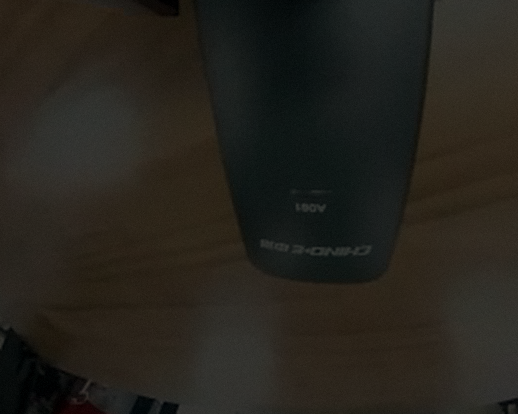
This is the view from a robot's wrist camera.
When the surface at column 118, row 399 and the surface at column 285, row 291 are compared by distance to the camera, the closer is the surface at column 285, row 291.
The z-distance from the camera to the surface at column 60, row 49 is 128 millimeters.
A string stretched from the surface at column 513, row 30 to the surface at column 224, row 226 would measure 156 millimeters.
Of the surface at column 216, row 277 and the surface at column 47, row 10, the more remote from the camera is the surface at column 216, row 277.
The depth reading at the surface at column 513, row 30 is 68 millimeters.
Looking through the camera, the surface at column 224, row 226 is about 159 millimeters away.
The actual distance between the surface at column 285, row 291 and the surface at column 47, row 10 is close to 201 millimeters.
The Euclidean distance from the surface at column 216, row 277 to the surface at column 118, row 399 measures 3473 millimeters.
